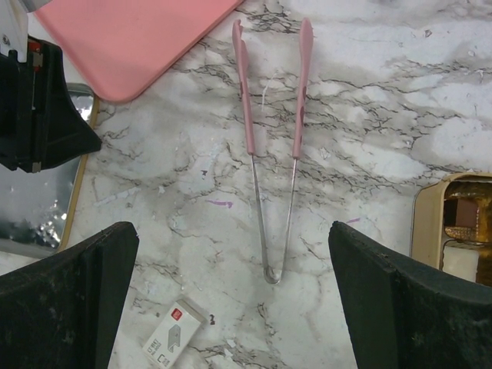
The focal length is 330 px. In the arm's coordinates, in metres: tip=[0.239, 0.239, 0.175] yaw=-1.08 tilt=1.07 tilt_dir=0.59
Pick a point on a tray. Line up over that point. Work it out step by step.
Tray: pixel (0, 209)
Going straight down, the gripper lands at: (270, 238)
Error right in the image ≈ -0.293 m
Error up in the image ≈ 0.034 m
Image right, in the arm's axes = (cos(yaw), sin(yaw)) = (cos(-1.08), sin(-1.08)) = (0.471, -0.882)
Image up, in the arm's axes = (-sin(yaw), cos(yaw)) = (0.882, 0.471)
Move = error right × image right + error up × image up = -0.293 × (0.471, -0.882) + 0.034 × (0.882, 0.471) = (-0.108, 0.274) m
New position = tip + move = (0.239, 0.239) + (-0.108, 0.274) = (0.131, 0.513) m
Length of the move = √((-0.108)² + 0.274²) = 0.295 m
Already lined up (within 0.02 m)? 0.295 ≥ 0.02, so no
